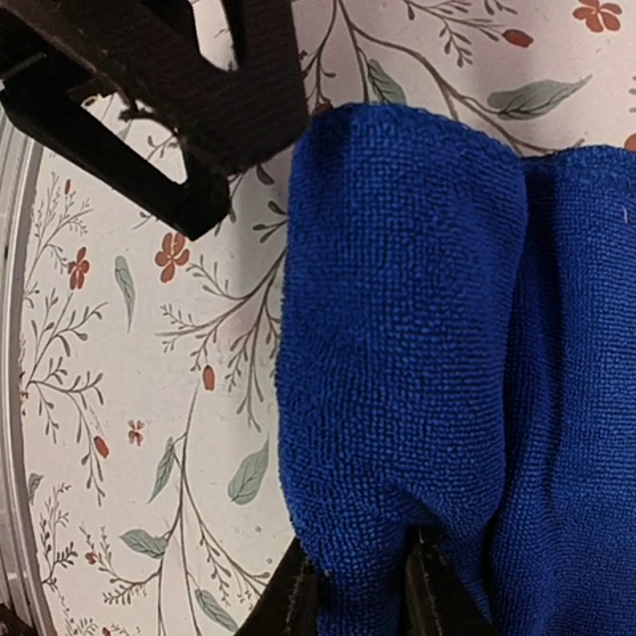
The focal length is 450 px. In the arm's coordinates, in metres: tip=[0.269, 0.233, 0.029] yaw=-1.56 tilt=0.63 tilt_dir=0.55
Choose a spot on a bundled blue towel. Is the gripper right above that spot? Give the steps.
Bundled blue towel: at (530, 360)
Where the gripper would land: (362, 545)
Offset right in the picture ≈ 0.036 m
Offset up in the picture ≈ 0.042 m
Picture right, in the arm's axes = (cos(yaw), sin(yaw)) = (cos(-1.56), sin(-1.56)) = (0.011, -1.000)
Picture up, in the arm's axes = (-sin(yaw), cos(yaw)) = (1.000, 0.011)
Move = offset right · picture right + offset up · picture up = 0.036 · (0.011, -1.000) + 0.042 · (1.000, 0.011) = (0.042, -0.036) m
New position = tip + move = (0.269, 0.233) + (0.042, -0.036) = (0.311, 0.197) m
Distance to move = √(0.042² + (-0.036)²) = 0.055 m
Lined up (within 0.02 m)? 0.055 ≥ 0.02, so no
